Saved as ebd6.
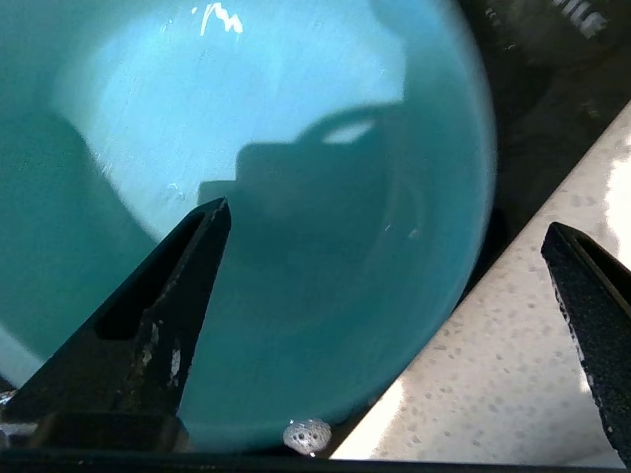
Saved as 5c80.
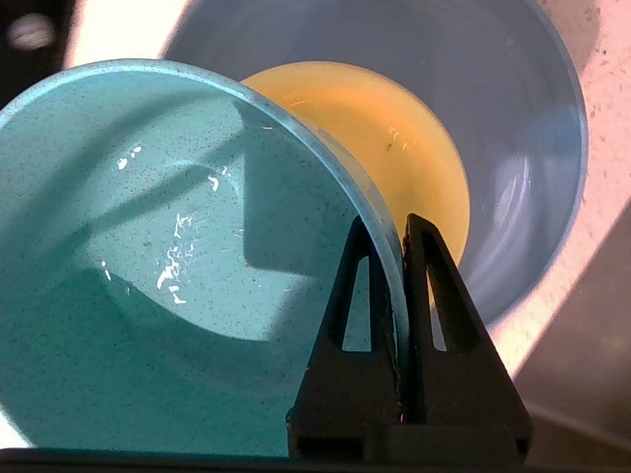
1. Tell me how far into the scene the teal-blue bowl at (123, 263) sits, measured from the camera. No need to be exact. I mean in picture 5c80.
About 6 inches.
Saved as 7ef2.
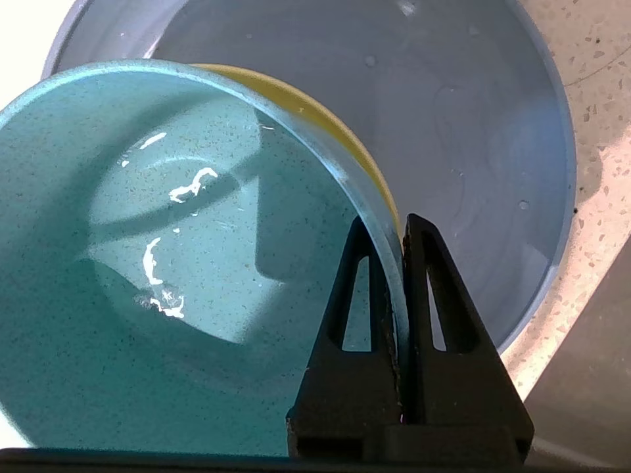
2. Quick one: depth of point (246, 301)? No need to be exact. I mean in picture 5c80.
I'd say 6 inches.
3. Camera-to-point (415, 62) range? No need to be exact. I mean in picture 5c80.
About 7 inches.
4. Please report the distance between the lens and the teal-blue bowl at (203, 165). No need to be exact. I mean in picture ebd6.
The camera is 6 inches from the teal-blue bowl at (203, 165).
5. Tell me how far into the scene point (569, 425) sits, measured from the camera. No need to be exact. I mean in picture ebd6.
Point (569, 425) sits about 6 inches away.
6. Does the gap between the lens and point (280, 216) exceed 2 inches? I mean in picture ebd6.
yes
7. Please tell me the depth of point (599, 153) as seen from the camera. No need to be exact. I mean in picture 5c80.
The camera is 8 inches from point (599, 153).
